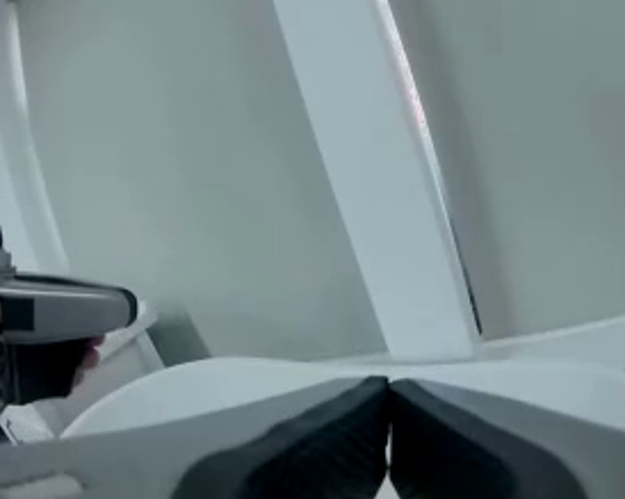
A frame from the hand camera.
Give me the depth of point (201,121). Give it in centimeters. 108.4 centimeters
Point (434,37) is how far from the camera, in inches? 28.3 inches
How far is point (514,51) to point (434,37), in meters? 0.202 meters
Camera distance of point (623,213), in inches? 25.4 inches
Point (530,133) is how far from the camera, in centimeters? 69.5 centimeters
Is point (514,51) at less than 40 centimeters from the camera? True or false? false
